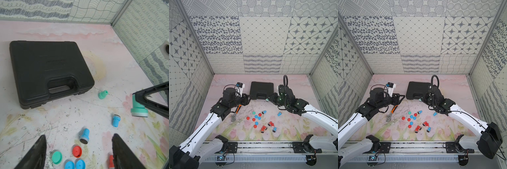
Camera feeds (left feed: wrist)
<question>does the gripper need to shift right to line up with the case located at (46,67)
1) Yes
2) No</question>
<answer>2)</answer>
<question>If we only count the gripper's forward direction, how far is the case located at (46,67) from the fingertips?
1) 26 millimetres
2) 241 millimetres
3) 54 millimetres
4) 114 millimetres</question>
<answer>2)</answer>
